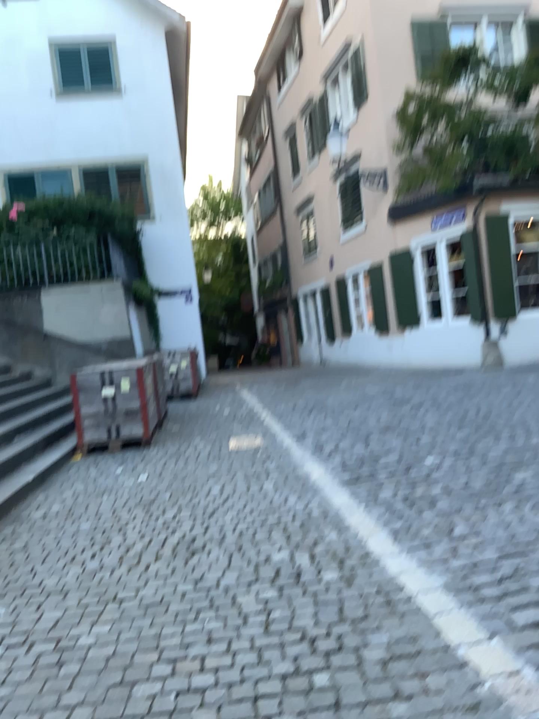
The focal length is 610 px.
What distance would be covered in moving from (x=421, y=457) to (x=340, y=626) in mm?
2576

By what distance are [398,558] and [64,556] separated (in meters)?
1.98

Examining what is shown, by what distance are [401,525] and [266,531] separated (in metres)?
0.83

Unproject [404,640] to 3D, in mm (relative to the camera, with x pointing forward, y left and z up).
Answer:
(2367, -532, -1128)

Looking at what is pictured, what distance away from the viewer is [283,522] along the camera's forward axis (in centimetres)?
390

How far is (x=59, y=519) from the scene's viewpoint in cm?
441

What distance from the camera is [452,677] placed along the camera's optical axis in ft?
6.91

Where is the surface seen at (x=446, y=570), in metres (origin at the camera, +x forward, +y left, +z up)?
(2.91, -0.86, -1.05)

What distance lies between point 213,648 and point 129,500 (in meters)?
2.42

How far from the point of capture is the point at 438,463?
4680 mm

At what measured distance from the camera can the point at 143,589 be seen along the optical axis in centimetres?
307

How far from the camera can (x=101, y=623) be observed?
2.75 m

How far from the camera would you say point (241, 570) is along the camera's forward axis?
3.21 m

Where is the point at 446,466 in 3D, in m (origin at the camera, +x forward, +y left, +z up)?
(4.57, -1.34, -0.86)

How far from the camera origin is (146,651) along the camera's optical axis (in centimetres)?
247

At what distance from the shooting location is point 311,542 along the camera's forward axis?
3.51 m
